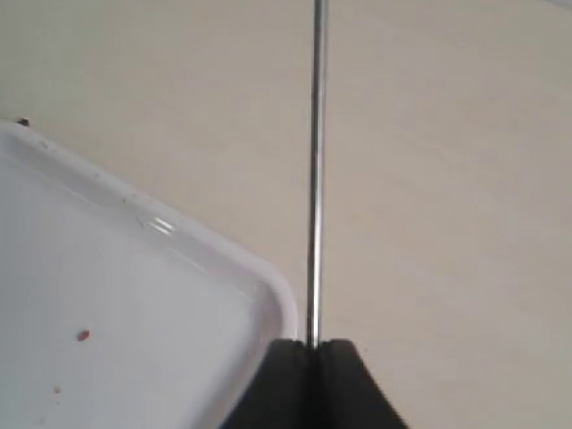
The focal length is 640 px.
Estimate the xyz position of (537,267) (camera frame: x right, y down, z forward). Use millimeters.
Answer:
(102, 22, 258)

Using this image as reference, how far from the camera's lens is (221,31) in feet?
1.10

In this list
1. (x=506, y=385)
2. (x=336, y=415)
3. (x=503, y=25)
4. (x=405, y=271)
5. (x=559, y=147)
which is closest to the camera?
(x=336, y=415)

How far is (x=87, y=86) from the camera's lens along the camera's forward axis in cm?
32.4

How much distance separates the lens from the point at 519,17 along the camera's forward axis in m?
0.33

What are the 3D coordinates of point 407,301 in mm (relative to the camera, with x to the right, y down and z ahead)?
(49, 35, 255)

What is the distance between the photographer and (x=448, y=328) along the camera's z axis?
0.25 m

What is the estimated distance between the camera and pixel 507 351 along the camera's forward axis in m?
0.24

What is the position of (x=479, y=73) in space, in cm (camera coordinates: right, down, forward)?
(9.4, -6.9, 30.9)

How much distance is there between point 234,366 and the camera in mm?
244

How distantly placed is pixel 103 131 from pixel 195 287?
0.321 feet

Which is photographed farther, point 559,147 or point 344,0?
point 344,0

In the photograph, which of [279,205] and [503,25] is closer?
[279,205]

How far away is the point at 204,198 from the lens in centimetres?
28.5

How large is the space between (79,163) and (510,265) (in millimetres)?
190

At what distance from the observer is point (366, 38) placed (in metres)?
0.33

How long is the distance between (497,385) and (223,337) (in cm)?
10.5

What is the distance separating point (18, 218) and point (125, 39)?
0.11 meters

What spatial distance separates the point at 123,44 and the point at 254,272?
0.15 m

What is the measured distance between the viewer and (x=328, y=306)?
256mm

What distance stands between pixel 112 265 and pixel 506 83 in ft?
0.66

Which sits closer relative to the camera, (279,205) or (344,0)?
(279,205)

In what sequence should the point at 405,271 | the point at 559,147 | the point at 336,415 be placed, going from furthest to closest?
the point at 559,147 > the point at 405,271 > the point at 336,415
